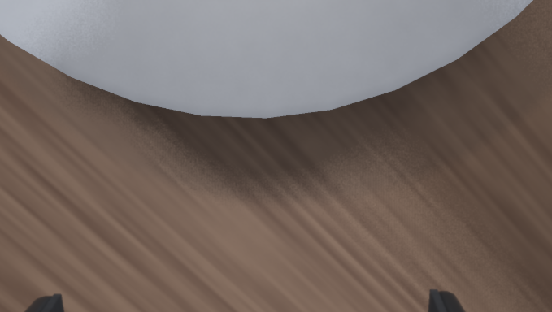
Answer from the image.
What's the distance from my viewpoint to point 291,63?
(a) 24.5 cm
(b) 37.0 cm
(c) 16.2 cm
(c)
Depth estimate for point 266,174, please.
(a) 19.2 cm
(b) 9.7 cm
(a)
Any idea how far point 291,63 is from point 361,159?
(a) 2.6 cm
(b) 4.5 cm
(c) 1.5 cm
(b)
